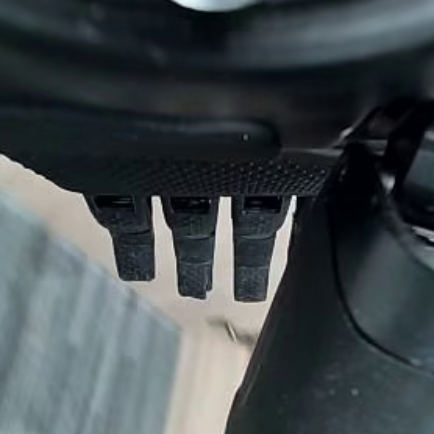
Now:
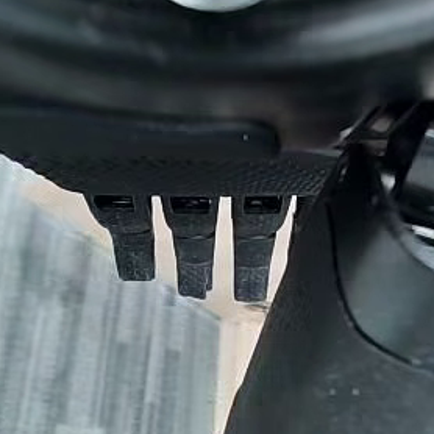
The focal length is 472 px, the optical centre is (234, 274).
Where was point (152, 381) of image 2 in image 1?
[100, 389]
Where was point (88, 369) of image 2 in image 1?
[30, 370]
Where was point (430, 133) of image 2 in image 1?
on the gripper
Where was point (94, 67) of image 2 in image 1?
on the gripper
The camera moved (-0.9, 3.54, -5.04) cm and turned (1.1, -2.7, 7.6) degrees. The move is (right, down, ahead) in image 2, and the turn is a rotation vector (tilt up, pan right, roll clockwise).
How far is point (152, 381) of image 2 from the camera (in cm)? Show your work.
In image 1: (100, 389)
Lens distortion: small
Without the rotation = (100, 389) rotated by (-1.1, 2.7, -7.6) degrees = (140, 412)
Shift in y = 412 - 381 = 31 px
Pixels from centre = 412 - 274 = 138 px
Depth = (focal length * move down - pixels from centre * move ahead) / shift = (472 * 3.54 - 138 * (-5.04)) / 31 = (1670.88 - (-695.52)) / 31 = 2366.4 / 31 = 76.3 cm
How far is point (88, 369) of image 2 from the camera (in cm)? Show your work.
In image 1: (30, 370)
Lens distortion: small
Without the rotation = (30, 370) rotated by (-1.1, 2.7, -7.6) degrees = (70, 402)
Shift in y = 402 - 369 = 33 px
Pixels from centre = 402 - 274 = 128 px
Depth = (focal length * move down - pixels from centre * move ahead) / shift = (472 * 3.54 - 128 * (-5.04)) / 33 = (1670.88 - (-645.12)) / 33 = 2316 / 33 = 70.2 cm
